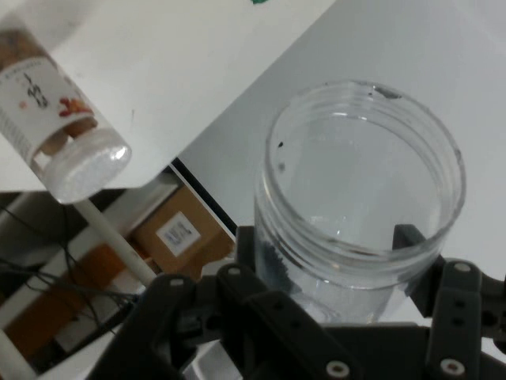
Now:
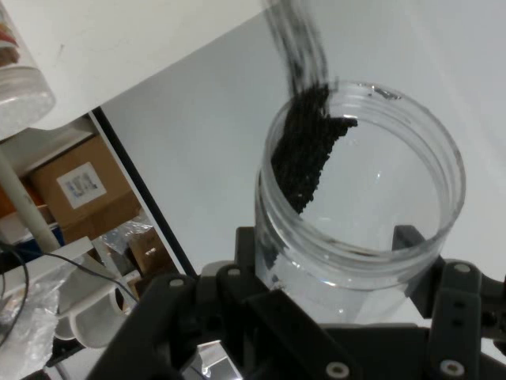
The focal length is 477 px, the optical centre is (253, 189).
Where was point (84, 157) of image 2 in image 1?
[175, 207]
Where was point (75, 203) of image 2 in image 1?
[176, 250]
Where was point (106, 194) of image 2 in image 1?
[200, 237]
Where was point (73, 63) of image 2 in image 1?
[145, 124]
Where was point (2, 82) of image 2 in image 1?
[88, 144]
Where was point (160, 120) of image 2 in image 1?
[232, 158]
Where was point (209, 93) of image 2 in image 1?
[272, 123]
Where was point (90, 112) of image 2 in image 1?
[171, 165]
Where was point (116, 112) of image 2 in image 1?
[194, 160]
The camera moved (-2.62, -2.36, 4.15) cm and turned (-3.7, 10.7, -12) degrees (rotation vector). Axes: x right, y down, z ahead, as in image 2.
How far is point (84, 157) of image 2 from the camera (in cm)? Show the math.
In image 1: (175, 207)
Lens distortion: small
Without the rotation = (175, 207) rotated by (3.7, -10.7, 12) degrees = (81, 149)
Disparity in y = 149 - 157 = -8 px, too small to triangulate
Depth: about 125.6 cm
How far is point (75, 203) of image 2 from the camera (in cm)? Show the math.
In image 1: (176, 250)
Lens distortion: small
Without the rotation = (176, 250) rotated by (3.7, -10.7, 12) degrees = (73, 194)
Disparity in y = 194 - 203 = -9 px, too small to triangulate
Depth: about 127.6 cm
